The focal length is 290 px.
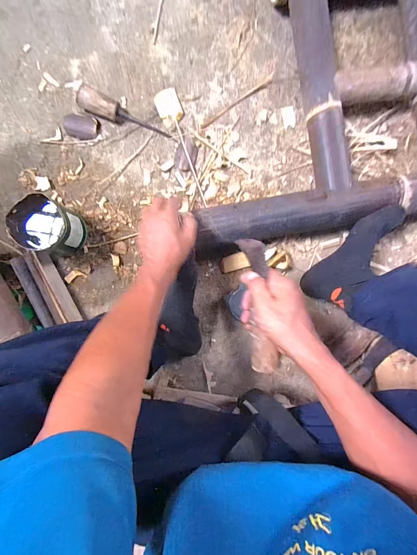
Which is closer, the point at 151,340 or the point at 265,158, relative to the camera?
the point at 151,340

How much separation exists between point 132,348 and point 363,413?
262 millimetres

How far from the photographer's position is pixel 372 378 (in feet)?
2.006

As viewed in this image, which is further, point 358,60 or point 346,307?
point 358,60

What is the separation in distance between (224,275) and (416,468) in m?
0.442

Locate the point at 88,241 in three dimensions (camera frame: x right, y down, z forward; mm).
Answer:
(-262, -75, 619)

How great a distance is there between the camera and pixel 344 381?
1.057 ft

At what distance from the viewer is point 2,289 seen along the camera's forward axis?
0.543m

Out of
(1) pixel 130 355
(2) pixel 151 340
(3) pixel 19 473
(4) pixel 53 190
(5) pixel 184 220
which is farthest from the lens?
(4) pixel 53 190

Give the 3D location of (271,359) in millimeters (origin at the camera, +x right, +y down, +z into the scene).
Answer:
(87, 118, 399)

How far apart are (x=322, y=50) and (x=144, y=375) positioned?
26.20 inches

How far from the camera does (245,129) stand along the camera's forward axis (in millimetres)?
649

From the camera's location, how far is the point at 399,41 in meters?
0.670

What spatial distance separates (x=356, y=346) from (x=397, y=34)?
0.670m

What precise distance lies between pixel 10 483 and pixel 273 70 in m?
0.798

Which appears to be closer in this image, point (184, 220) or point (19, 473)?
point (19, 473)

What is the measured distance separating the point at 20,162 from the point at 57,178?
82 millimetres

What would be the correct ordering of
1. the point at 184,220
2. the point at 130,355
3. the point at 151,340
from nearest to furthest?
the point at 130,355 → the point at 151,340 → the point at 184,220

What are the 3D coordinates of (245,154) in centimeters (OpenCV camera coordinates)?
(7.8, -26.2, 64.8)

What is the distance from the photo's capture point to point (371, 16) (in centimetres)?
67.1

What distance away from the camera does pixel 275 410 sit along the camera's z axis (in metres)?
0.400

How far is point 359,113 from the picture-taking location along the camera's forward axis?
67.1cm

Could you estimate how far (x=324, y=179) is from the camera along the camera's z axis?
0.601m
